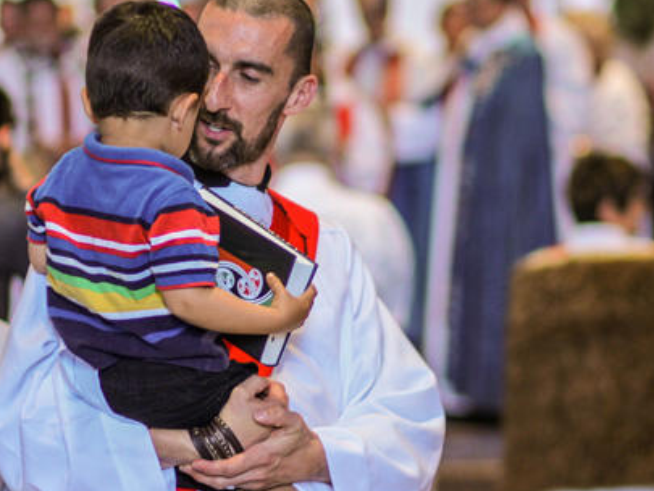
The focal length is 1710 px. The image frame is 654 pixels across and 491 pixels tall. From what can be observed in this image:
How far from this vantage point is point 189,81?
2561mm

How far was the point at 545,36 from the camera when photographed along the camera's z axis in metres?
8.48

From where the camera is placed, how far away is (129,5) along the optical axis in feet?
8.50

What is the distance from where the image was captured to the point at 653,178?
32.8 feet

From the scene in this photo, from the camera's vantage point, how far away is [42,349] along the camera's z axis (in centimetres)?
264

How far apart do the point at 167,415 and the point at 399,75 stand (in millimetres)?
7692

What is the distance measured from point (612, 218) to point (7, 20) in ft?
14.1

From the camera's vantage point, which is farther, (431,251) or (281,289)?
(431,251)

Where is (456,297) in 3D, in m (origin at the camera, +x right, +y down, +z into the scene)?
(0.64, 0.26, 8.50)

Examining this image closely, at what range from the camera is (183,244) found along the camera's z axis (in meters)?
2.48

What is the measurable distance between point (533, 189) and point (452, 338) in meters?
0.85

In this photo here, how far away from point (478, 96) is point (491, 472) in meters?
1.84

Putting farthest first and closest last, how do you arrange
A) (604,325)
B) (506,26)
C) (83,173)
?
1. (506,26)
2. (604,325)
3. (83,173)

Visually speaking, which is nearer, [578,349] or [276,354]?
[276,354]

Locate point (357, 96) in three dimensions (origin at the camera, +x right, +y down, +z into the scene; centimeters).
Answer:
(17, -85, 968)

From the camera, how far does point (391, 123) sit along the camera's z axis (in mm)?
9072

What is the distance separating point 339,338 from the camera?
2.86 metres

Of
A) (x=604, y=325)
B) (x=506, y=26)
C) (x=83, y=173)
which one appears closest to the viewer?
(x=83, y=173)

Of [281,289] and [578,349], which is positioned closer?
[281,289]

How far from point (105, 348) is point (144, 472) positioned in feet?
0.64

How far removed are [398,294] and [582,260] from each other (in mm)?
1170

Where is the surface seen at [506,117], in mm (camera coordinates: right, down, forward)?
(863, -618, 8220)

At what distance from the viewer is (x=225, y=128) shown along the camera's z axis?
9.09 feet
